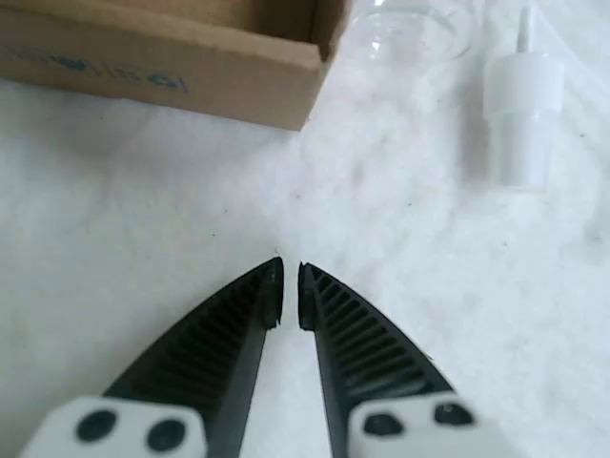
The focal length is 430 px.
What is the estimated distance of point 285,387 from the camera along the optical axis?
0.141 meters

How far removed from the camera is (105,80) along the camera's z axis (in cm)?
12.3

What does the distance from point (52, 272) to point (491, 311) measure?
0.479 ft

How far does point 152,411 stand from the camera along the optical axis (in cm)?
7.5

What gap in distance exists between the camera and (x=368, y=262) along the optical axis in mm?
147

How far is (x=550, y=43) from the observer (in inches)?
6.13

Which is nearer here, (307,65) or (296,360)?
(307,65)

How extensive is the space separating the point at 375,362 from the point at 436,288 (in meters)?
0.063

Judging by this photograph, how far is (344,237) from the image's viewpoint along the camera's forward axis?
0.480 ft

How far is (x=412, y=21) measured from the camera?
0.150 metres

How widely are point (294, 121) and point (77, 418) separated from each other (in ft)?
0.313

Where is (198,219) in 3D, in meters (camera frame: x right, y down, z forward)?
(-0.039, -0.003, 0.141)

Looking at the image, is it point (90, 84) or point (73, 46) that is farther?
point (90, 84)

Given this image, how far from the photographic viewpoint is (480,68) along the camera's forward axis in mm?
154

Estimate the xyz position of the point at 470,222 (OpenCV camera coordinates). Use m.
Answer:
(0.054, -0.002, 0.152)

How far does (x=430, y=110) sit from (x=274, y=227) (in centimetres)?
6.8

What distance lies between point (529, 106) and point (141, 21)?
11.0 cm

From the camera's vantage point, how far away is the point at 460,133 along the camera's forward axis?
152 mm

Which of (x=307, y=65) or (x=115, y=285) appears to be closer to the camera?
(x=307, y=65)

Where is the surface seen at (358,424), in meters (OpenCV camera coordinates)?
(0.007, 0.034, 0.074)

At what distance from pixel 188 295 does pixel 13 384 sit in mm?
59
